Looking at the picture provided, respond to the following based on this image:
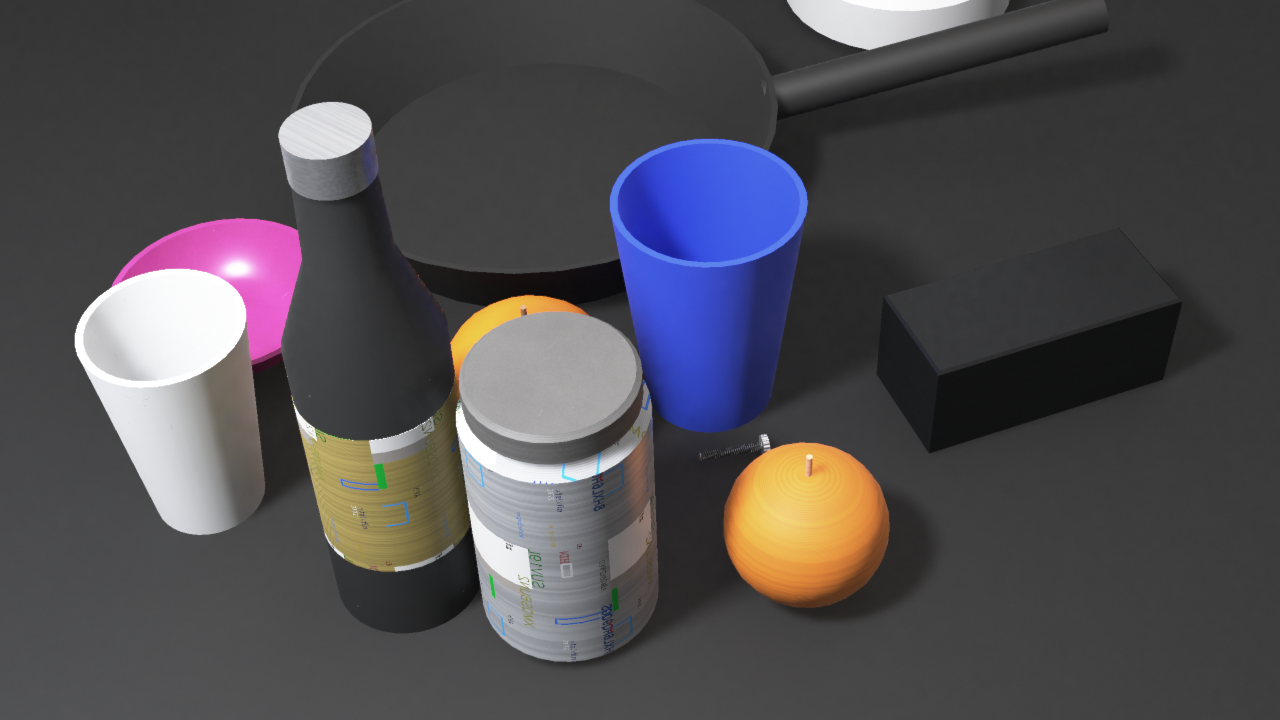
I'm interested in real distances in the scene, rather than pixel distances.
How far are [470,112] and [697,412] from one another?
256mm

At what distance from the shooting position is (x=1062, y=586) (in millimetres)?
744

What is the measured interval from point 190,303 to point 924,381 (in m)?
0.306

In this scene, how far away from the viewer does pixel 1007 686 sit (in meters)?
0.711

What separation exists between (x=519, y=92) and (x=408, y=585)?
0.351 m

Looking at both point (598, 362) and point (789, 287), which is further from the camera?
point (789, 287)

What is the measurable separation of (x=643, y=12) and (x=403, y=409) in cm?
39.4

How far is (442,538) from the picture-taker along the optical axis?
707 millimetres

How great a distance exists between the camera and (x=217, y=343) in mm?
762

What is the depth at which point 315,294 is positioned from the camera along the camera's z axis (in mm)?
626

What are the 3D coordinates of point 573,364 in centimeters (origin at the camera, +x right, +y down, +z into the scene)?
(-2.4, 0.2, 65.5)

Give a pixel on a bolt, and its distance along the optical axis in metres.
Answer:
(738, 449), 0.793 metres

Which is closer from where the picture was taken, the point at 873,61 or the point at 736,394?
the point at 736,394

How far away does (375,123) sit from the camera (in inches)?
37.75

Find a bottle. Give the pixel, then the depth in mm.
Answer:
(373, 387), 638 mm

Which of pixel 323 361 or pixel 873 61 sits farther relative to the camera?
pixel 873 61

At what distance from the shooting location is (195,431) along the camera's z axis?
72.4 cm

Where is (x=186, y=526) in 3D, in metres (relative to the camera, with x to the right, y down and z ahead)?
(-0.190, 0.070, 0.773)

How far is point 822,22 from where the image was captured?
100.3cm
